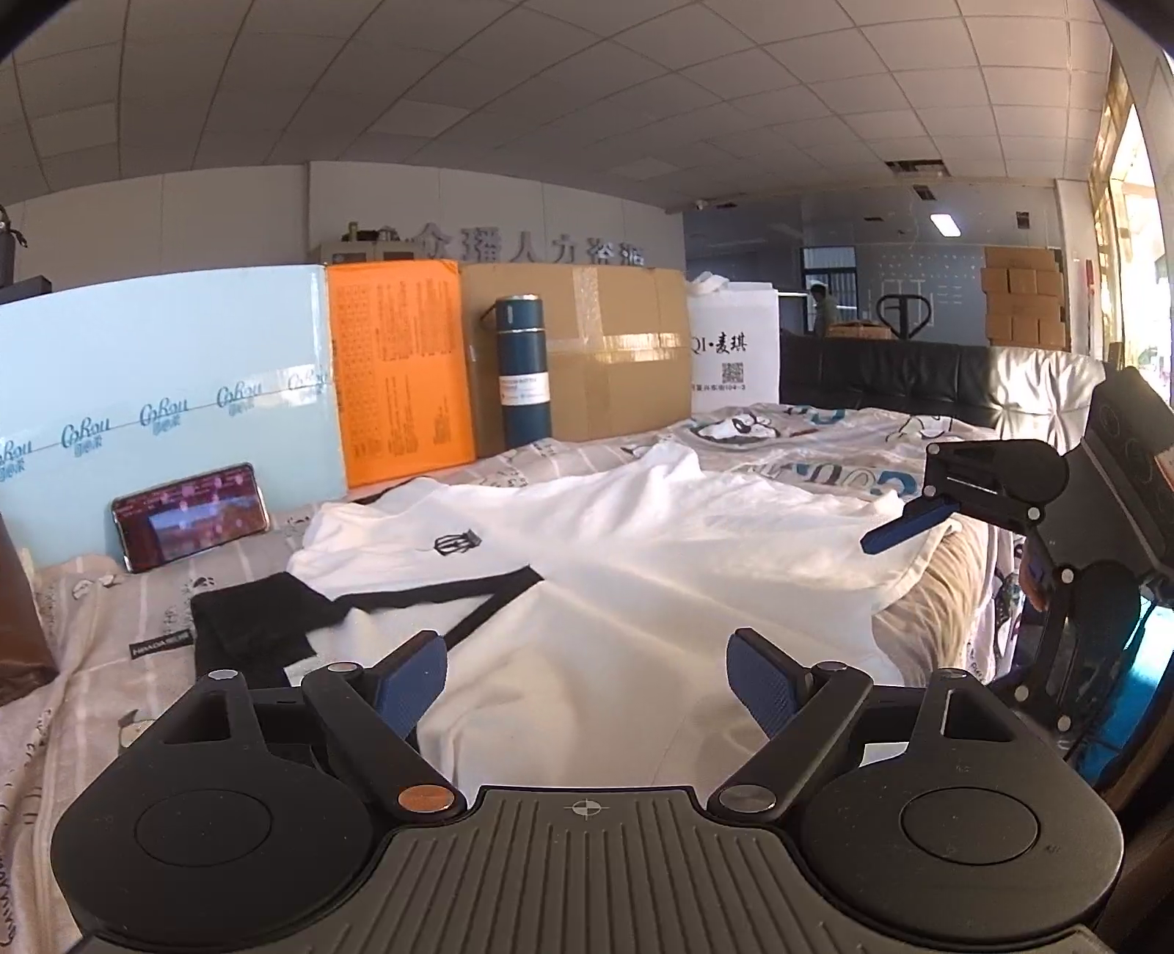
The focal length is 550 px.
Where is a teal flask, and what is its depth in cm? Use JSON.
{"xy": [522, 368], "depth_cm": 68.7}
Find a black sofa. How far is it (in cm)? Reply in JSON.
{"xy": [881, 375], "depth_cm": 174.4}
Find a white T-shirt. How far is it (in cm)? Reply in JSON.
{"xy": [588, 544], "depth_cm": 36.2}
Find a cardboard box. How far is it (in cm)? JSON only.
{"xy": [610, 346], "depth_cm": 83.9}
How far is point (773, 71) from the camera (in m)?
2.412
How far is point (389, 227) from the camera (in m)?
3.782
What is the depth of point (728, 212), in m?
5.654
